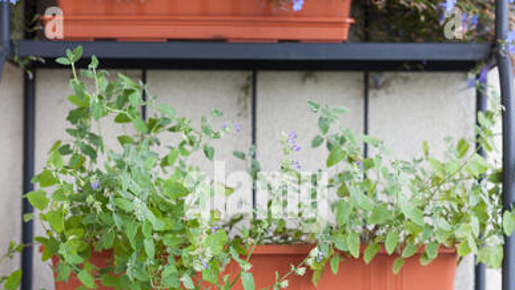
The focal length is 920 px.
Question: What depth would a depth sensor at the camera report for the upper shelf @ (269, 56) in cm?
Answer: 113.7cm

Question: Tell me how far into the scene the surface at (131, 197) sits, measured from the camera. Use cm.
Answer: 100.9cm

Question: How far back from the lens is the surface at (147, 224) in cm?
Answer: 101.1cm

Question: Check the photo: how much farther is the surface at (20, 144) than the surface at (121, 170) in cm?
Answer: 27.6cm

Question: Give the 3D distance separating the surface at (121, 170) and the upper shelf @ (269, 56). Use cm.
Answer: 24.7cm

Question: I'd like to know the distance between the surface at (20, 144) and the surface at (147, 224). Use cm.
Answer: 37.6cm

